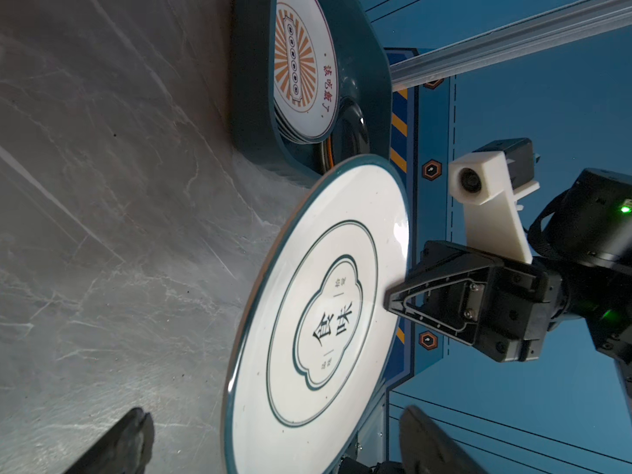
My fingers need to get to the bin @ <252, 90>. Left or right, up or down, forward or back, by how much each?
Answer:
1.8 cm left, 9.4 cm up and 25.1 cm forward
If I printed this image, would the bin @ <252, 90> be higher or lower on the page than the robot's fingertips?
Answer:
higher
